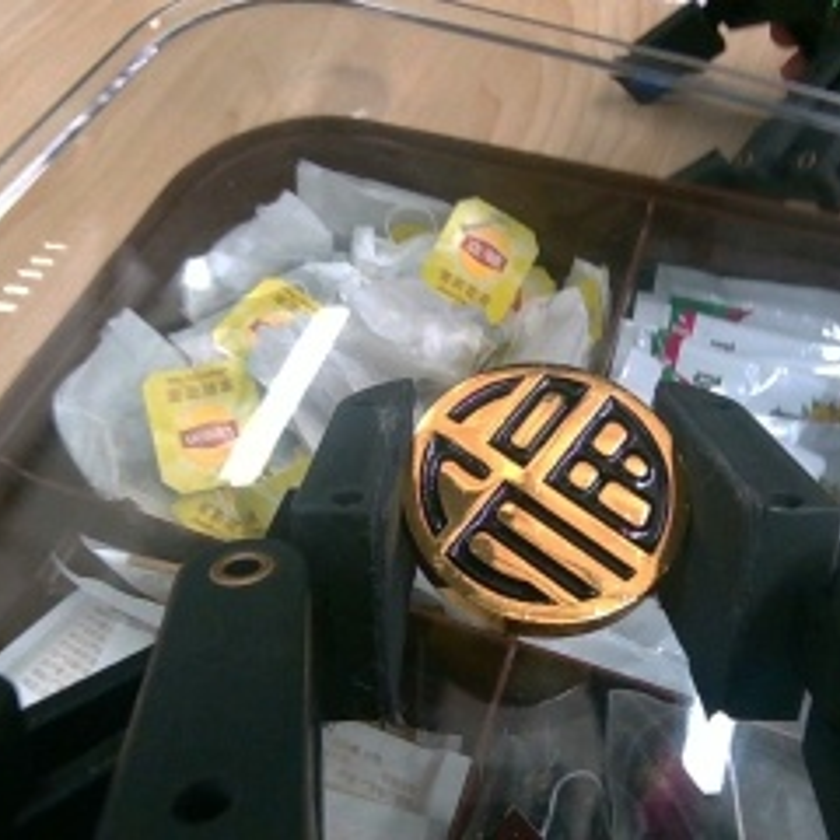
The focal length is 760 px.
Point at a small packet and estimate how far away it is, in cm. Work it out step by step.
Location: (484, 253)
Opposite edges: (443, 237), (520, 279)
Apparent size = √((520 - 443)² + (279 - 237)²) = 88 px
Real size ≈ 2.6 cm
Distance from the camera = focal length · real size / apparent size = 760 · 2.6 / 88 = 22.5 cm
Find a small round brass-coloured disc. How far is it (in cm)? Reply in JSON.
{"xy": [547, 512], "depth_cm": 9.3}
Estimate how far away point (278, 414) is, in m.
0.192
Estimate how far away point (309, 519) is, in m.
0.075
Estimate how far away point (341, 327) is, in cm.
19.0
